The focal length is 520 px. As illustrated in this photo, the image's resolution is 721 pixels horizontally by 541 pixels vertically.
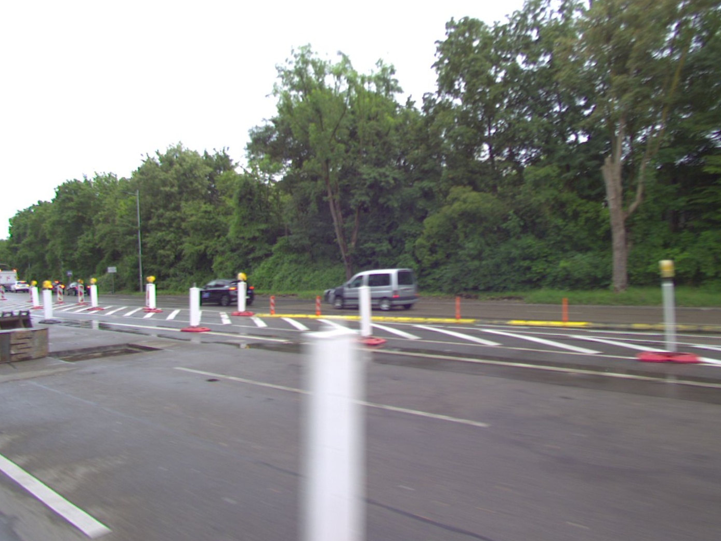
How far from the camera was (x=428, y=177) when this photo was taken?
3103 cm

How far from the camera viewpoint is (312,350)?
11.2 metres

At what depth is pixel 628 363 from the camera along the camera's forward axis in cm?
833

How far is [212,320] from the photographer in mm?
18762

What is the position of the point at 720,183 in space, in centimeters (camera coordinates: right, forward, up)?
(1693, 2453, 395)

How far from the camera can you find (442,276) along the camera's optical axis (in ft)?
92.6

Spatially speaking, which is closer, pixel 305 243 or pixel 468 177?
pixel 468 177

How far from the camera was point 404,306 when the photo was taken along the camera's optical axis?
20720 mm

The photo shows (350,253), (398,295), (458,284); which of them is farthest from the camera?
(350,253)

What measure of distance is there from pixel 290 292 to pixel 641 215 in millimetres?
22440

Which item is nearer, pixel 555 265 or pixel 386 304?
pixel 386 304

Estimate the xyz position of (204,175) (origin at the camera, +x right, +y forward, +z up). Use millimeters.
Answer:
(-15115, 50107, 8889)

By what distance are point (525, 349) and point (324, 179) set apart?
894 inches

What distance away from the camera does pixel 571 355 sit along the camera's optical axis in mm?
9195

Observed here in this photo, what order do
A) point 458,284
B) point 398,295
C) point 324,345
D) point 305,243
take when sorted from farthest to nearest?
1. point 305,243
2. point 458,284
3. point 398,295
4. point 324,345

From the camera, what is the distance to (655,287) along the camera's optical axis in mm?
22032

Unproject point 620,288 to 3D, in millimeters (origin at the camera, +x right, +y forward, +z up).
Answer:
(10780, 21517, -746)

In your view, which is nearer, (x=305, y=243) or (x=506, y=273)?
(x=506, y=273)

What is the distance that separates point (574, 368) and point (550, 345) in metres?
2.23

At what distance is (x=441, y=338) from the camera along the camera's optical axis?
38.7ft

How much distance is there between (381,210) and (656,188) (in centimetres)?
1487

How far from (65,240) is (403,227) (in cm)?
6219

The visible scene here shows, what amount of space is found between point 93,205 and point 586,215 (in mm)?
66079
